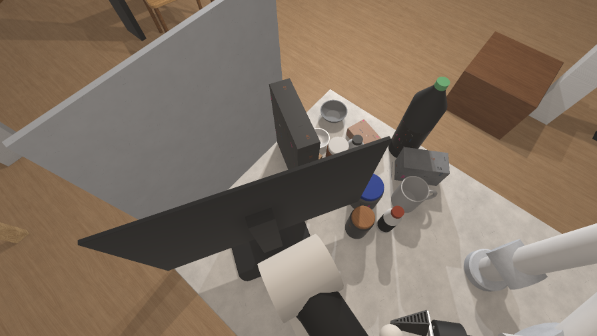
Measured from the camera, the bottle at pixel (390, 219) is 73.4 centimeters away.
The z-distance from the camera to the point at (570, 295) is 75.2 centimeters.
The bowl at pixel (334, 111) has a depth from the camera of 101.6 centimeters.
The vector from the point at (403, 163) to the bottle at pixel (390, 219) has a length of 18.7 centimeters.
